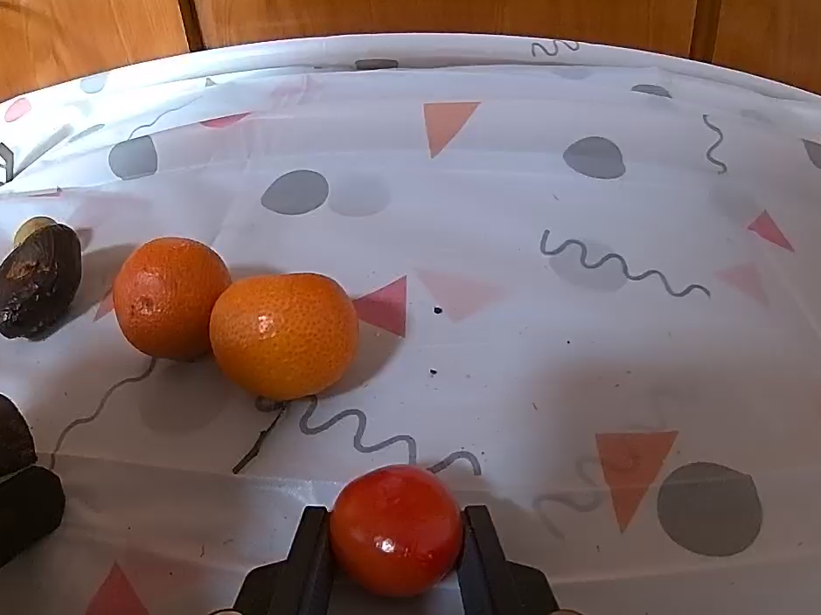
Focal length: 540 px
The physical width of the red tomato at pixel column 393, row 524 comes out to 27 mm.
